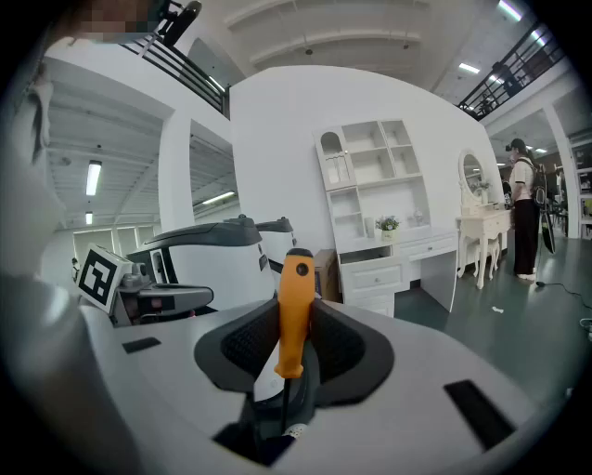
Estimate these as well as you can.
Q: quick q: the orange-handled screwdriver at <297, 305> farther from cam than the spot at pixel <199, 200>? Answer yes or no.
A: No
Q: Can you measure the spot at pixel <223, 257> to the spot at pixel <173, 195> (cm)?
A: About 94.6 cm
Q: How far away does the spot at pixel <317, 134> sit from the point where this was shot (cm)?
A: About 120.5 cm
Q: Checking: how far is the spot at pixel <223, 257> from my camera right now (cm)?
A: About 45.4 cm
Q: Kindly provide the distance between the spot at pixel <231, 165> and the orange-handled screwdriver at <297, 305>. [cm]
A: About 334.1 cm
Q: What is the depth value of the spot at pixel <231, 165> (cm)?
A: About 268.4 cm
